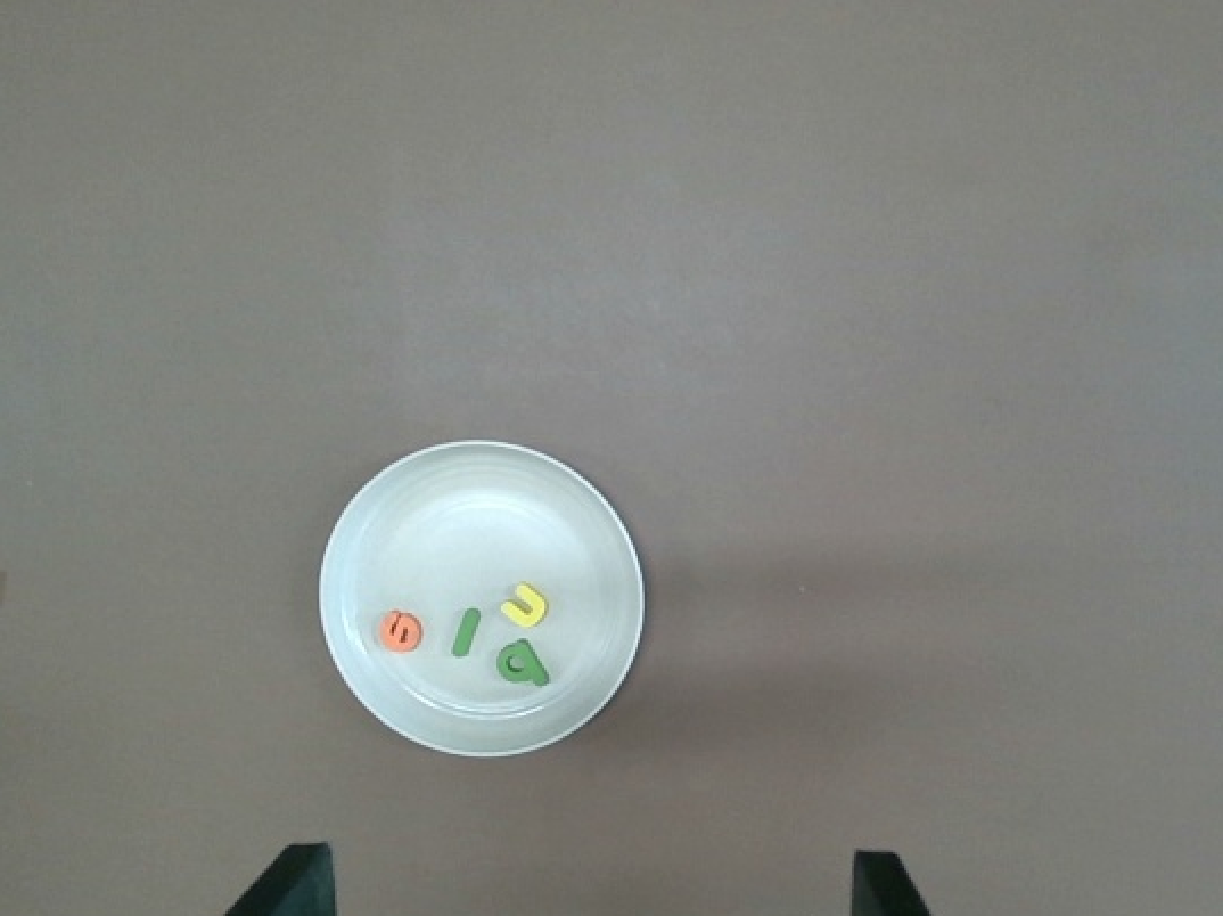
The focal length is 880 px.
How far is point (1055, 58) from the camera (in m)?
0.525
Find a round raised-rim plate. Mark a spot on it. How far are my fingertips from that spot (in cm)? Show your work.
Where the fingertips would meet: pixel (601, 869), depth ≈ 16.4 cm
Round raised-rim plate: pixel (479, 538), depth ≈ 55.7 cm
Forward = object depth - fingertip depth = 55.7 - 16.4 = 39.3 cm
Right of the fingertips ≈ -10.3 cm
Down from the fingertips ≈ -6.6 cm
Distance = √(forward² + right² + down²) = √(39.3² + (-10.3)² + (-6.6)²) = 41.2 cm
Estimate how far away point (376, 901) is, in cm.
59.4
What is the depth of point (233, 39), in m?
0.518
